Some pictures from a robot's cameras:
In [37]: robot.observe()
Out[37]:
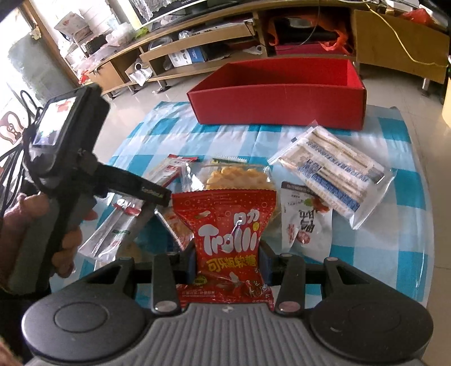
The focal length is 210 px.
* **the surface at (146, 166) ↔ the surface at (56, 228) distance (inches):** 9.5
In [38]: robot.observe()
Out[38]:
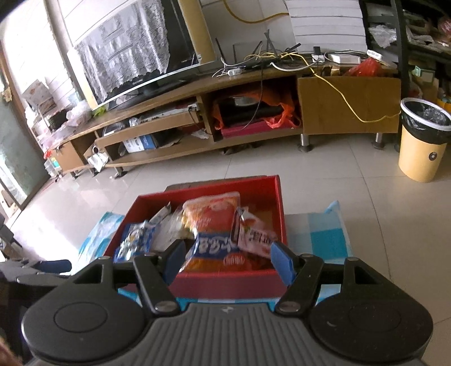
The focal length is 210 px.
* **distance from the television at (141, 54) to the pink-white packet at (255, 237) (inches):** 42.5
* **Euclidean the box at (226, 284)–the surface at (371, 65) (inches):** 31.3
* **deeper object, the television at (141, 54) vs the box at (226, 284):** television
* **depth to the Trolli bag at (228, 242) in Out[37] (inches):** 4.8
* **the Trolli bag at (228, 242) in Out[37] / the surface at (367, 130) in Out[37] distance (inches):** 11.1
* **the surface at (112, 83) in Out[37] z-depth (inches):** 51.5
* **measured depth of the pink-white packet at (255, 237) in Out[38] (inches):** 11.2
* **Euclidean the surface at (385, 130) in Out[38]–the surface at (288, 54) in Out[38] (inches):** 20.1
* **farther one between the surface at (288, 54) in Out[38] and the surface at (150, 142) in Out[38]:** surface at (150, 142) in Out[38]
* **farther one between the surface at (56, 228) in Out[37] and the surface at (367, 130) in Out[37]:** surface at (367, 130) in Out[37]
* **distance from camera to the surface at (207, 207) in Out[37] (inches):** 5.2
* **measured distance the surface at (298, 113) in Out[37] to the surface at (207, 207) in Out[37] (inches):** 9.1
